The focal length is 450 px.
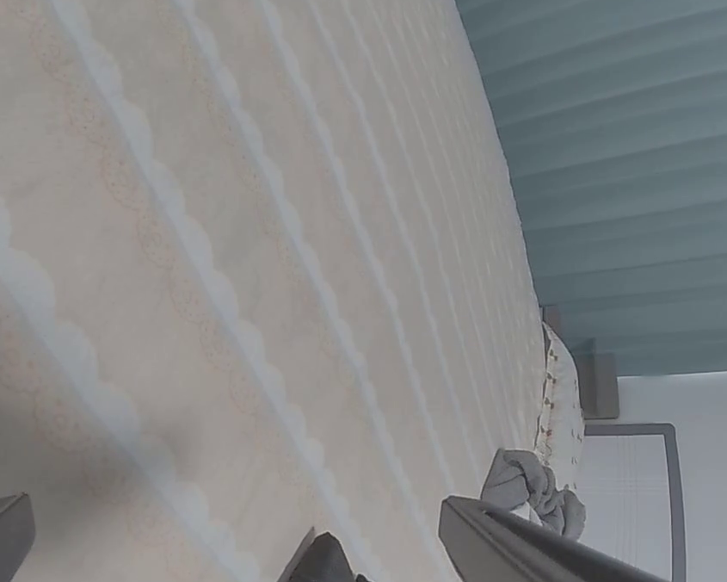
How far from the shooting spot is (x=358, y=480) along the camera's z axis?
30.2 cm

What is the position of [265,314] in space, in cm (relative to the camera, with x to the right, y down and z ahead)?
(-5.0, 1.2, 22.7)

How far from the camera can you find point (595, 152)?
1.457 m

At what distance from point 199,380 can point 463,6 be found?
60.87 inches

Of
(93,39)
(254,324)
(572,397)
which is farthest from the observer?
(572,397)

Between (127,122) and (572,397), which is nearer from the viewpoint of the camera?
(127,122)

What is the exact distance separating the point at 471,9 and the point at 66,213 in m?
1.553

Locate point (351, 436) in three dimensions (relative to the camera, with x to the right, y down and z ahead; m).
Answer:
(-0.006, 0.097, 0.297)

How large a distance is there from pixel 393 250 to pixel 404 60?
27.4 centimetres

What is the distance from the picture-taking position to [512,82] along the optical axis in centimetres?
142.0

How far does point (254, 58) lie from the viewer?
24.2cm

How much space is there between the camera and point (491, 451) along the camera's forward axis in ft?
2.267

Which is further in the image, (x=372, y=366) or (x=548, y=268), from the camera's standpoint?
(x=548, y=268)

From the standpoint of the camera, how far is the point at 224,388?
0.640 feet

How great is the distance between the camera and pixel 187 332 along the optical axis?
179 mm

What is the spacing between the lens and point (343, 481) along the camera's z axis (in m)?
0.285

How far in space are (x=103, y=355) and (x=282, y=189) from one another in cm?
14.6

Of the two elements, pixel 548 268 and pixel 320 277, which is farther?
pixel 548 268

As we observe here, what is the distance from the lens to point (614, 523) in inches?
50.49

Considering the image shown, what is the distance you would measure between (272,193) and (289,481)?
161 millimetres

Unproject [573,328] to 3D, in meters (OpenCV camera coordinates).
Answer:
(0.872, 0.150, 1.845)

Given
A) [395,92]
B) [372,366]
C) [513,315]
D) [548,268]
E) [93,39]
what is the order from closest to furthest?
[93,39]
[372,366]
[395,92]
[513,315]
[548,268]

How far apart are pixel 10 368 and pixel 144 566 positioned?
0.097 meters
